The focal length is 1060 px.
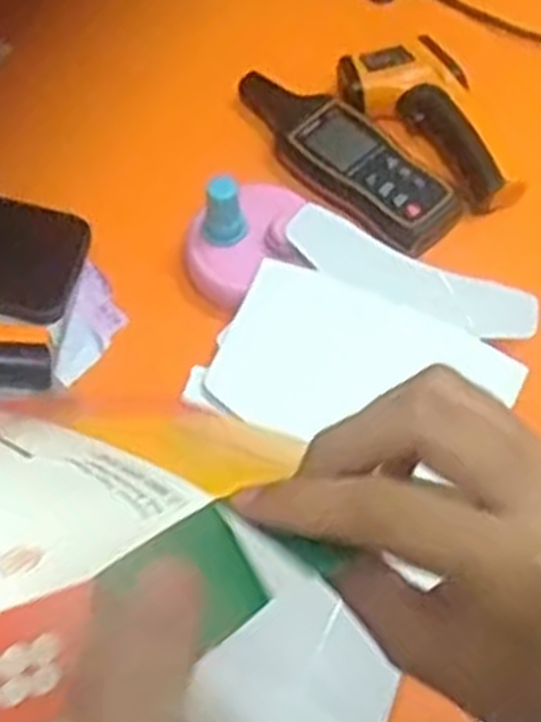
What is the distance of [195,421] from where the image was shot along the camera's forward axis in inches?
25.51

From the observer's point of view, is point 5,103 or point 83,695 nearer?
point 83,695

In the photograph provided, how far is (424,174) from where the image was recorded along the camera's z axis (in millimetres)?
724

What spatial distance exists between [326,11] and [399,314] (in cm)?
32.8

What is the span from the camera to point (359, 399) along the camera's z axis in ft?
2.144

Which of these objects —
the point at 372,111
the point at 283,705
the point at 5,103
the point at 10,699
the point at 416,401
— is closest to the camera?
the point at 10,699

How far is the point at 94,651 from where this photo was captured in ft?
0.849

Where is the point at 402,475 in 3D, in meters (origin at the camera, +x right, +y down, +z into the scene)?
(0.033, 0.029, 0.265)

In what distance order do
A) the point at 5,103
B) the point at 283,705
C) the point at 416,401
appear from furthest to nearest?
the point at 5,103 → the point at 283,705 → the point at 416,401

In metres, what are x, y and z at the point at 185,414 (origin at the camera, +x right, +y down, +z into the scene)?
(-0.052, 0.033, 0.654)

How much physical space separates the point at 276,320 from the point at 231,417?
7.0 centimetres

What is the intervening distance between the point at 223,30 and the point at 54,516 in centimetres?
69.7

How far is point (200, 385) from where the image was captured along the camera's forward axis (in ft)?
2.175

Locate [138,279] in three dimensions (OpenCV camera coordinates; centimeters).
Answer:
(-8.9, -5.4, 72.3)

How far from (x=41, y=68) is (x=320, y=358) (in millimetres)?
400

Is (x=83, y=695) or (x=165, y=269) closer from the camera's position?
(x=83, y=695)

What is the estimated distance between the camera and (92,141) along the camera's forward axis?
0.918 metres

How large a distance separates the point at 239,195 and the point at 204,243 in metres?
0.038

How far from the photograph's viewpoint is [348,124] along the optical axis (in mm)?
748

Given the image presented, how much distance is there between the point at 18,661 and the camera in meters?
0.244

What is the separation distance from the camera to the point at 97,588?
25.6 centimetres

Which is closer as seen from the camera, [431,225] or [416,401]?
[416,401]

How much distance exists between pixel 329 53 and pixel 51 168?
24.9 centimetres
